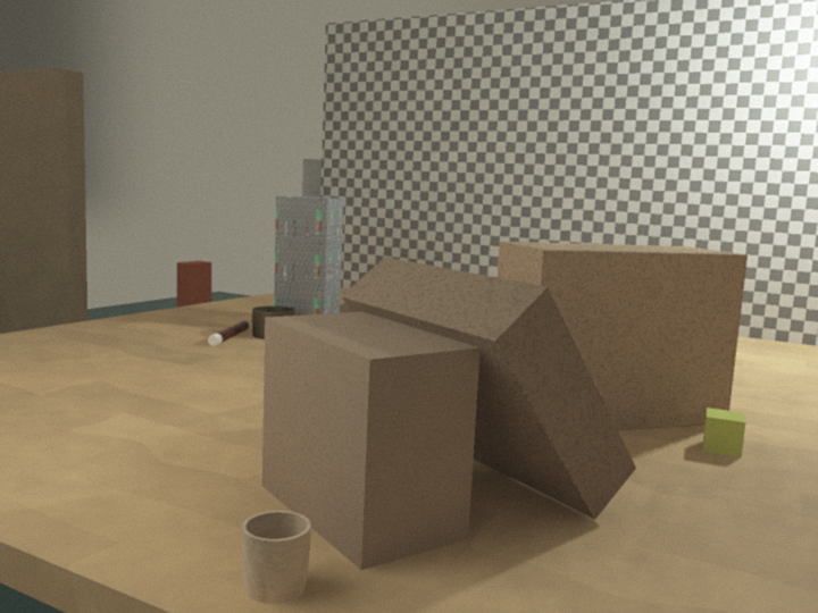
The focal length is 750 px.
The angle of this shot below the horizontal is 9 deg.
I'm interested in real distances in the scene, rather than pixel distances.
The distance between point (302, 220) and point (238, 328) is 17.5 centimetres.
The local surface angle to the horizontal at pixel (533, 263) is 90 deg.
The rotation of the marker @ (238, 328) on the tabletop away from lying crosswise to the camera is 82 deg.
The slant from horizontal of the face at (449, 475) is 90 deg.
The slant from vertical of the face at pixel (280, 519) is 0 deg.
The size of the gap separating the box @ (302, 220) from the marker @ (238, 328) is 3.4 centimetres.
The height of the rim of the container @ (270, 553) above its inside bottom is 3.1 centimetres.
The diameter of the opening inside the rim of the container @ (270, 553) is 3.1 centimetres.
